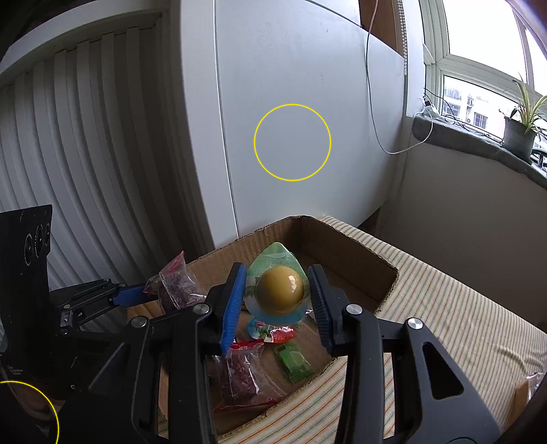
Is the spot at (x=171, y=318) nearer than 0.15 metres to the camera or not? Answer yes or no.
yes
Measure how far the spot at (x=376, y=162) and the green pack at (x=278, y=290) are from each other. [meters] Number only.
0.513
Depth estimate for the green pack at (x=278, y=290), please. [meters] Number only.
0.094
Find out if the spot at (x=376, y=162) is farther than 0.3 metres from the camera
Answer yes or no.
yes
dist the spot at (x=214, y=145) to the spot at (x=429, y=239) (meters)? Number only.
0.738
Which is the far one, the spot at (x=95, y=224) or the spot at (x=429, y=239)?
spot at (x=429, y=239)
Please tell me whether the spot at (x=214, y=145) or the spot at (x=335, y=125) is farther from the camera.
spot at (x=335, y=125)
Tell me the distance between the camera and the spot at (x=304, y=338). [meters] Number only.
0.195
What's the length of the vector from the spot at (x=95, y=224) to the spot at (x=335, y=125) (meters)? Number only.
0.431
